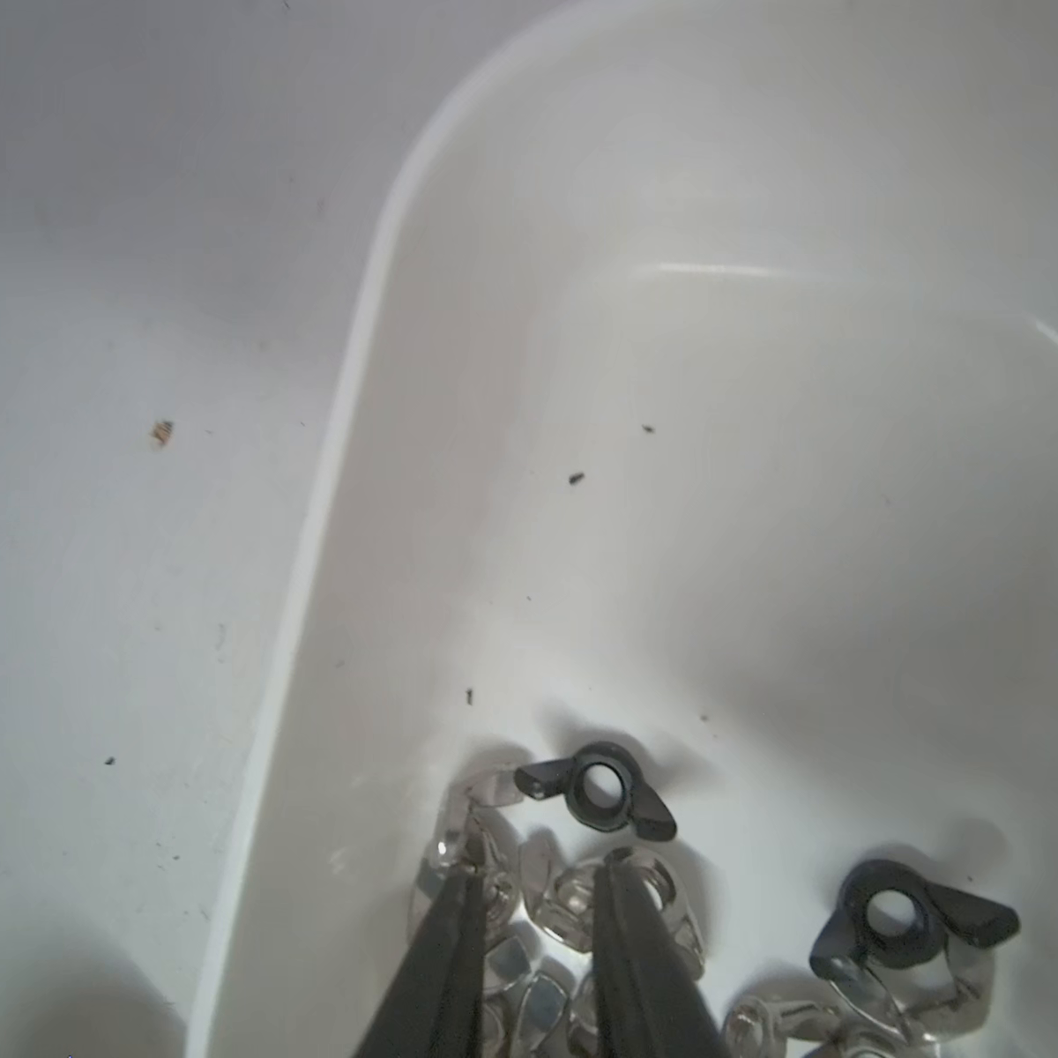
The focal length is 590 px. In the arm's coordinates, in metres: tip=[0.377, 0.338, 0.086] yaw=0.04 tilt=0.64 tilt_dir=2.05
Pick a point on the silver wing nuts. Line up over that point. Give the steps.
Silver wing nuts: pixel (564, 903)
Spot straight below the gripper: (565, 783)
Gap right in the image: about 0.000 m
Gap up in the image: about -0.027 m
Image right, in the arm's axes = (cos(yaw), sin(yaw)) = (cos(0.04), sin(0.04)) = (0.999, 0.040)
Image up, in the arm's axes = (-sin(yaw), cos(yaw)) = (-0.040, 0.999)
Move = gap right * image right + gap up * image up = 0.000 * (0.999, 0.040) + (-0.027) * (-0.040, 0.999) = (0.001, -0.027) m
Goal = tip + move = (0.377, 0.338) + (0.001, -0.027) = (0.378, 0.311) m
Distance to move = sqrt(0.001^2 + (-0.027)^2) = 0.027 m
Lined up before moving (within 0.02 m)? 0.027 >= 0.02, so no
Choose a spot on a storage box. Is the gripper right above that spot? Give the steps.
Storage box: pixel (801, 459)
Spot straight below the gripper: (565, 783)
Gap right in the image: about 0.057 m
Gap up in the image: about 0.075 m
Image right, in the arm's axes = (cos(yaw), sin(yaw)) = (cos(0.04), sin(0.04)) = (0.999, 0.040)
Image up, in the arm's axes = (-sin(yaw), cos(yaw)) = (-0.040, 0.999)
Move = gap right * image right + gap up * image up = 0.057 * (0.999, 0.040) + 0.075 * (-0.040, 0.999) = (0.054, 0.077) m
Goal = tip + move = (0.377, 0.338) + (0.054, 0.077) = (0.431, 0.415) m
Distance to move = sqrt(0.054^2 + 0.077^2) = 0.094 m
Lined up (within 0.02 m)? 0.094 >= 0.02, so no
